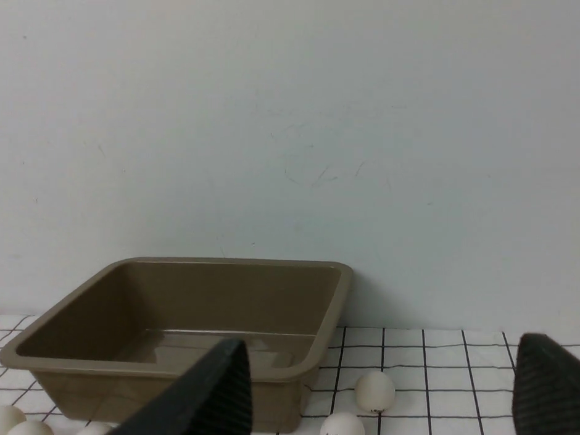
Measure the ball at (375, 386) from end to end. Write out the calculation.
Physical span ≈ 3.9 cm
Edge pixels: (375, 371), (375, 412)
Span in pixels = 412 - 371 = 41 px
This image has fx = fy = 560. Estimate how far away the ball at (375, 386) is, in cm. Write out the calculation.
Distance from the camera = focal length × physical span / span in pixels = 560 × 3.9 / 41 = 53.3 cm
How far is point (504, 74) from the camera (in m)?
0.560
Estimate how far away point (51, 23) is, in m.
0.605
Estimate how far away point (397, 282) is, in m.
0.670
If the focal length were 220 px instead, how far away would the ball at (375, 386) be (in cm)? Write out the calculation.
Distance from the camera = focal length × physical span / span in pixels = 220 × 3.9 / 41 = 20.9 cm
